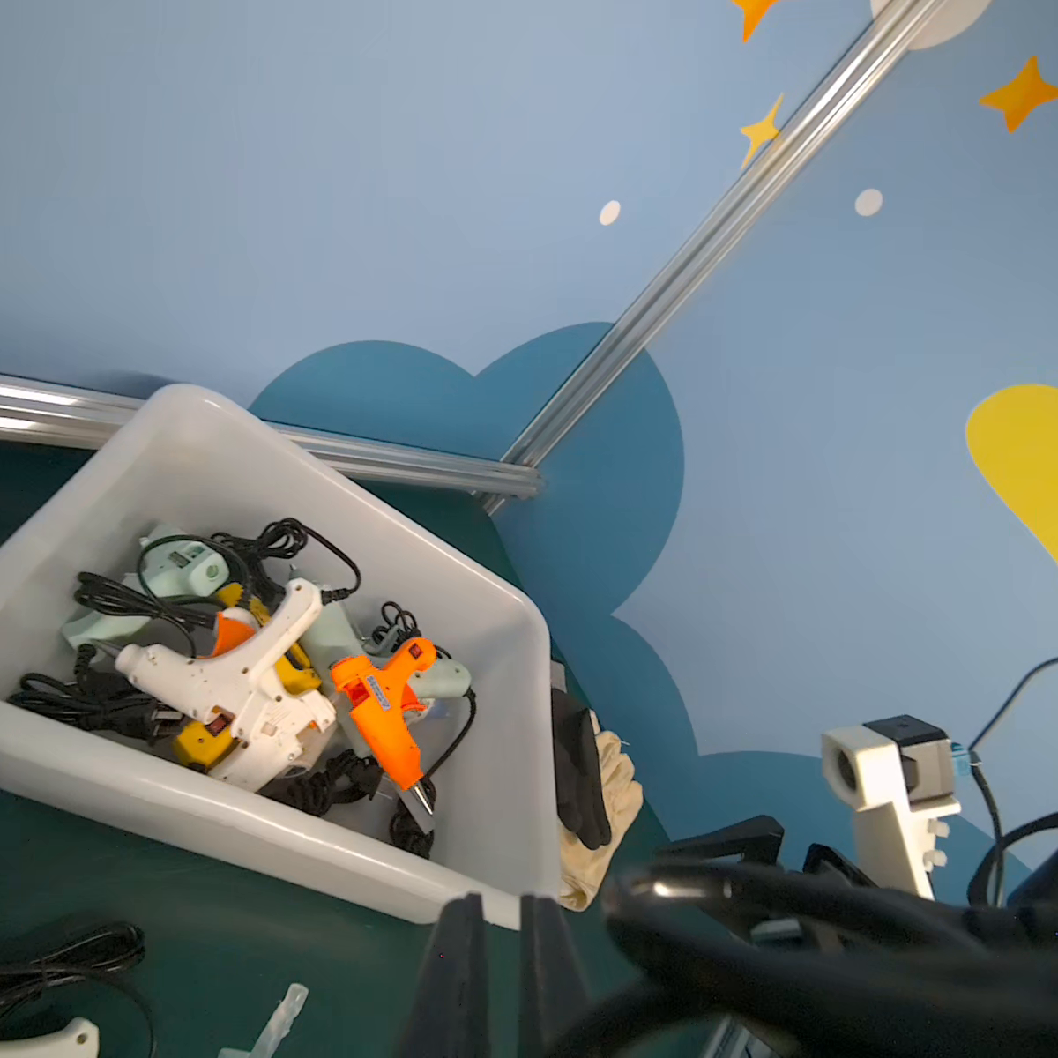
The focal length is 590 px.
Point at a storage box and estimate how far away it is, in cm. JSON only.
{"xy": [197, 468], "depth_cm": 48.0}
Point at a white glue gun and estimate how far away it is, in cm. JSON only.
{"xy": [226, 685], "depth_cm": 38.5}
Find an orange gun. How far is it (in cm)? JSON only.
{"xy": [379, 692], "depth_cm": 44.0}
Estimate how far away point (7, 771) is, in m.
0.315
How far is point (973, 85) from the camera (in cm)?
58.7
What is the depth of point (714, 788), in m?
0.766
